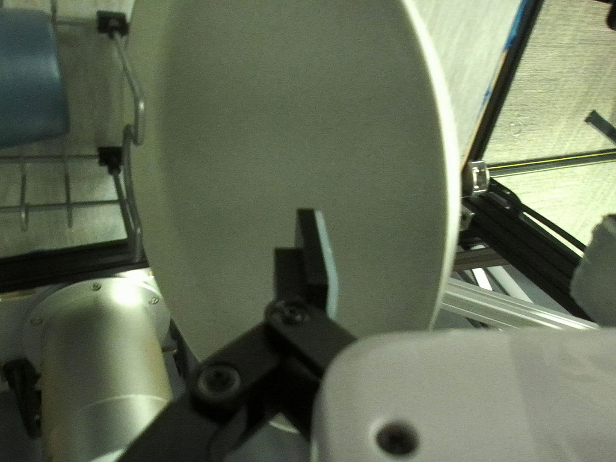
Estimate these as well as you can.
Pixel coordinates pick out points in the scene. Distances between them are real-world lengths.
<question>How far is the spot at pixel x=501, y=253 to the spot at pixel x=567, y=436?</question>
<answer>They're about 48.9 cm apart.</answer>
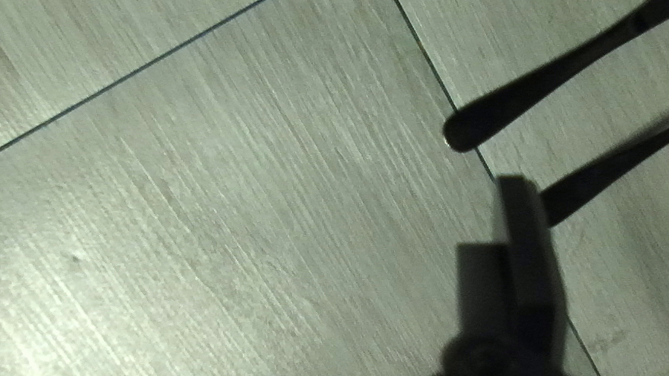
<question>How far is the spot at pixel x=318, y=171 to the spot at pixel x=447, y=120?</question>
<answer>They're about 7.3 cm apart.</answer>
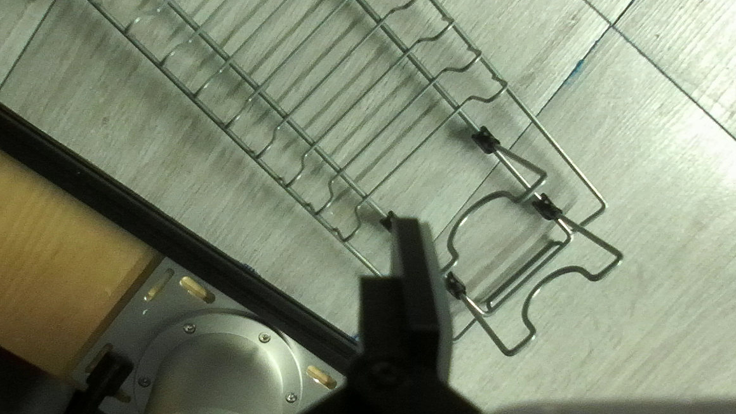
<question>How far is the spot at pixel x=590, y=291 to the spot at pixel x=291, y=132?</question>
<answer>They're about 26.6 cm apart.</answer>
